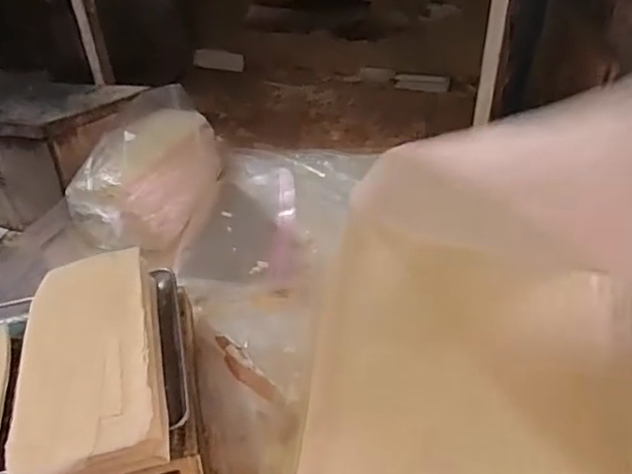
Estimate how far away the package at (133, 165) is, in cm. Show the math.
Edge pixels: (186, 95), (89, 242)
Physical size ≈ 29.3 cm
Size in the image = sqrt((186 - 89)^2 + (242 - 95)^2) = 176 px
Focal length ≈ 580 px
Depth = focal length * physical size / size in the image = 580 * 29.3 / 176 = 96.6 cm
